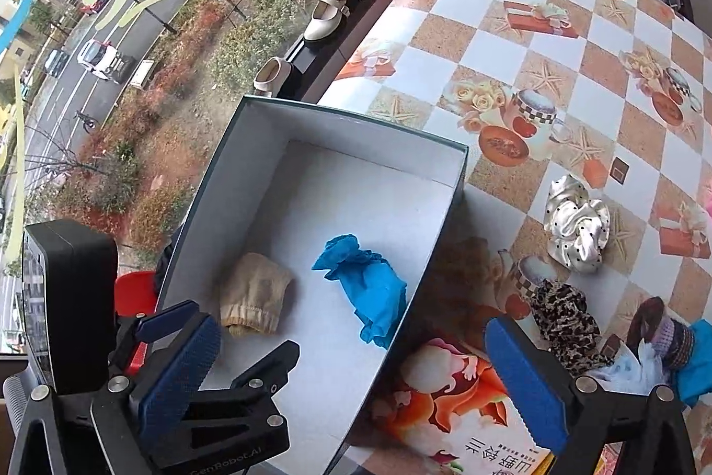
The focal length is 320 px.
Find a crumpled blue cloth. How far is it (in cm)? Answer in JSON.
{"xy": [363, 289], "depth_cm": 26.8}
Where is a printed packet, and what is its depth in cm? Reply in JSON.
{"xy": [468, 419], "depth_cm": 19.5}
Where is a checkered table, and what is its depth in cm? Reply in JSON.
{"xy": [557, 38], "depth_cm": 28.5}
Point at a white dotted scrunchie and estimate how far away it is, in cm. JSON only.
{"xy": [575, 224], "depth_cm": 21.2}
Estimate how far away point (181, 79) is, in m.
1.331
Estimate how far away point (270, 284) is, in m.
0.306
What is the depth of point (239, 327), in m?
0.287
